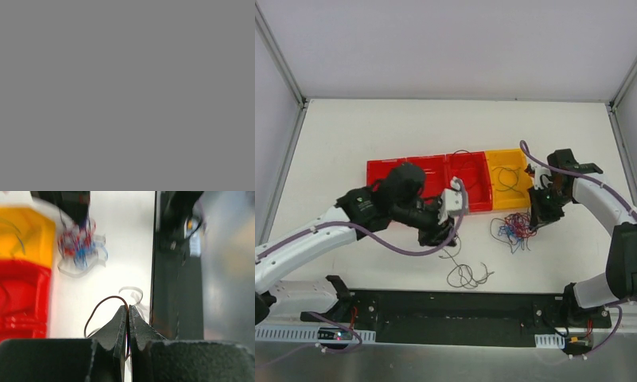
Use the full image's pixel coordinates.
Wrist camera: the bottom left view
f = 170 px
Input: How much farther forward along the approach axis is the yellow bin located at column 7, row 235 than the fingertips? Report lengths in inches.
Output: approximately 10.9 in
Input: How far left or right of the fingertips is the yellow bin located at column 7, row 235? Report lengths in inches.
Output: left by 11.7 in
